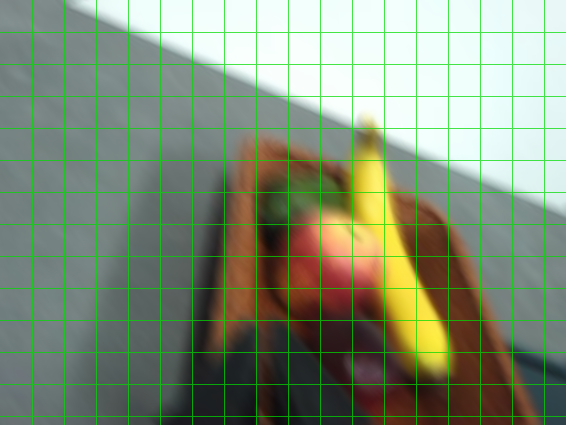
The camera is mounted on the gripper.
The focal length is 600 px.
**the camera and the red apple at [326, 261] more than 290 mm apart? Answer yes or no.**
Yes.

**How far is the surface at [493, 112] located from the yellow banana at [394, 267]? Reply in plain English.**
Just about 439 mm.

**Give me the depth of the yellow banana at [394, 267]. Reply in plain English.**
Somewhere near 442 mm.

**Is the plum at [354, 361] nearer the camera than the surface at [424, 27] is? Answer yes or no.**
Yes.

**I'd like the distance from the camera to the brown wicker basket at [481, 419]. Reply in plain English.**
I'd say 371 mm.

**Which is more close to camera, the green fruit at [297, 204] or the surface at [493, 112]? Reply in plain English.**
the green fruit at [297, 204]

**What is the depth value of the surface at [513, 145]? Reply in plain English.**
Its depth is about 825 mm.

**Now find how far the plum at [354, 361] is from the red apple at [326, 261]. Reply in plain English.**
About 78 mm apart.

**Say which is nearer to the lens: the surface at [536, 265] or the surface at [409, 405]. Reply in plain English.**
Closer: the surface at [409, 405]

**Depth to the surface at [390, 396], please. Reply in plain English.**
331 mm from the camera.

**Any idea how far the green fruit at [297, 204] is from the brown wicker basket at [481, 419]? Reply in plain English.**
Close to 184 mm.

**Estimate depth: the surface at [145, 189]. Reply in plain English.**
I'd say 477 mm.

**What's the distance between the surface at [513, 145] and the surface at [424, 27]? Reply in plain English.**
215 mm

